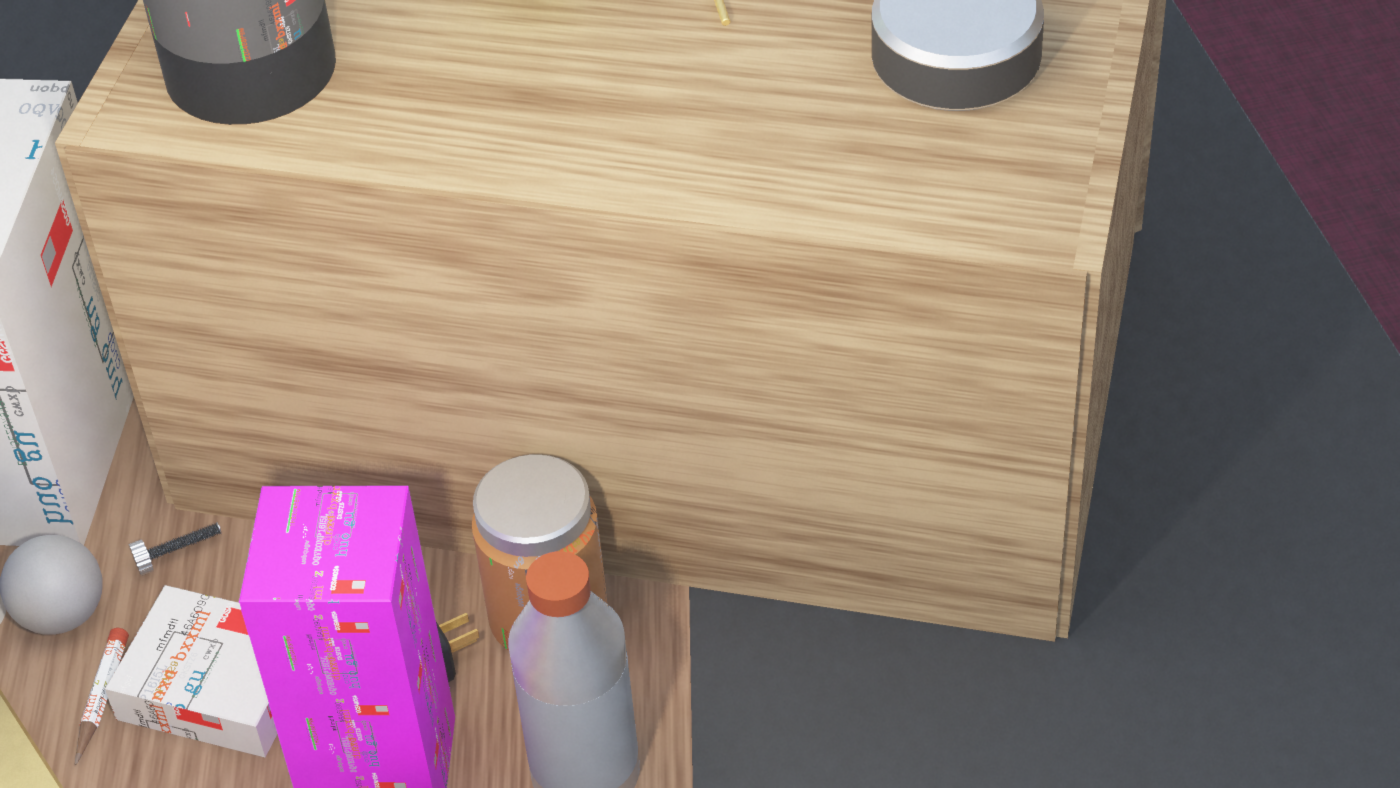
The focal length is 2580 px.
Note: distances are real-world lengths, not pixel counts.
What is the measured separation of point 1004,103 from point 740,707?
13.85 inches

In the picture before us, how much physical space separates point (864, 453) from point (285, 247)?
12.27 inches

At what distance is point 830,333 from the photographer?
4.121ft

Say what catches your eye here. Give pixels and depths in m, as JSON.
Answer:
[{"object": "bottle", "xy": [573, 681], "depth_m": 1.249}, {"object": "jar", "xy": [529, 527], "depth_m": 1.330}]

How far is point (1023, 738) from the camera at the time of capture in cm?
135.3

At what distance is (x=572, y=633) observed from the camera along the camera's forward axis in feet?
4.068

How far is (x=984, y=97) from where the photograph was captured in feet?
4.137

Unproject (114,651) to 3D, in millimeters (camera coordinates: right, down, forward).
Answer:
(-320, 141, 1408)

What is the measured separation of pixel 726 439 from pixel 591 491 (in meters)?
0.097

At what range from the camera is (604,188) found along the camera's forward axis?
1246mm

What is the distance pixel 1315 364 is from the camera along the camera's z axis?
1522mm

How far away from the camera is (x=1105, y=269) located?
123.3cm

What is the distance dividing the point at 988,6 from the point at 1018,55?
34mm

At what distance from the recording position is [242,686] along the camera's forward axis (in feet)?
4.473

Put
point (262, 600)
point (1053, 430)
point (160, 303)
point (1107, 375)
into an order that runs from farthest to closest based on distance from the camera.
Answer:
point (1107, 375)
point (160, 303)
point (1053, 430)
point (262, 600)

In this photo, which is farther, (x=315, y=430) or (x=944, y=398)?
(x=315, y=430)

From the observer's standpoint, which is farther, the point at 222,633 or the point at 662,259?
the point at 222,633

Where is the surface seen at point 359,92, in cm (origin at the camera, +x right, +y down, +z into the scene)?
(-17.2, -15.3, 130.3)
